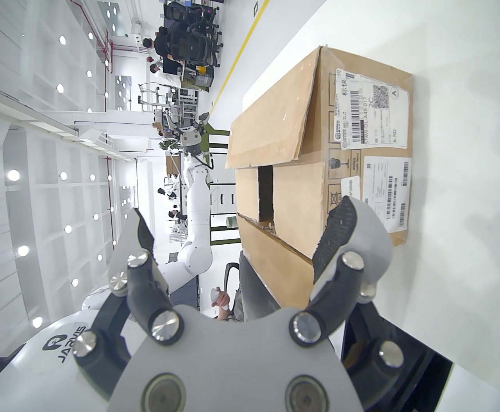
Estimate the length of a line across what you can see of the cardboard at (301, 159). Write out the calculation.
True size ≈ 34.8 cm
Endpoints: (246, 216), (393, 67)
Apparent size = sqrt((393 - 246)^2 + (216 - 67)^2) = 209 px
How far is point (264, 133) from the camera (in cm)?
28.5
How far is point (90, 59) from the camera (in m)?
5.312
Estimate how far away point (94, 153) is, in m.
6.423
